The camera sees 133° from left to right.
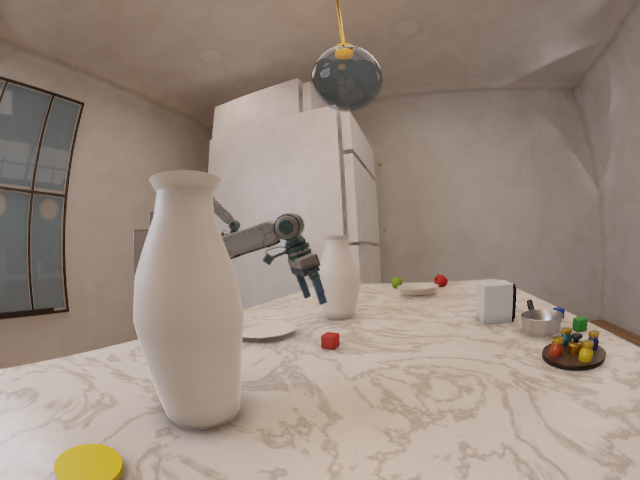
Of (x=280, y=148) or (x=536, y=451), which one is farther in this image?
(x=280, y=148)

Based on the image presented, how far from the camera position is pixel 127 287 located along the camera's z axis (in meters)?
2.932

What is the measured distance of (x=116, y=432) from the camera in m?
0.285

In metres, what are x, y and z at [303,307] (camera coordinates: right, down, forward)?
(-0.088, 0.359, 1.433)

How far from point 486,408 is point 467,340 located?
0.389 meters

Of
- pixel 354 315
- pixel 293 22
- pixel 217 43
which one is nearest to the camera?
pixel 354 315

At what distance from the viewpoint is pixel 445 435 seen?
313 mm

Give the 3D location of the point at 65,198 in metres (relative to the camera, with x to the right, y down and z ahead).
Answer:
(-2.815, -0.459, 2.102)

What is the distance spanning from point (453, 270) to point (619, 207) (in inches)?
106.25

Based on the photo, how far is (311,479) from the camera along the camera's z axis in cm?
25.5

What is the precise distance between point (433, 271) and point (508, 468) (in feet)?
11.746

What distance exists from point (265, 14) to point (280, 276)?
8.808ft

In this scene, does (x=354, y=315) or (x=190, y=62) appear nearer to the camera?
(x=354, y=315)

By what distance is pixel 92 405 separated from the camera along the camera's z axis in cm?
33.7

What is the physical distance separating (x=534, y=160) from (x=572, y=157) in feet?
2.373

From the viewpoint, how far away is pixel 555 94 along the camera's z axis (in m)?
2.767

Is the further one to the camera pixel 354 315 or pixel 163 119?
pixel 163 119

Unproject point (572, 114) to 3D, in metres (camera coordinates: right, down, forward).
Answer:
(3.922, -1.949, 2.671)

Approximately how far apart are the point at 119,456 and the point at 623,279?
465.9cm

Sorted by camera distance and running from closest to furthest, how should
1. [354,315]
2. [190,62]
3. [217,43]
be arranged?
1. [354,315]
2. [217,43]
3. [190,62]

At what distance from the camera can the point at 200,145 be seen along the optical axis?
14.165 ft

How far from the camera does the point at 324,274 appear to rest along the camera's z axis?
1124 mm

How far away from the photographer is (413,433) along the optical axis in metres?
0.336
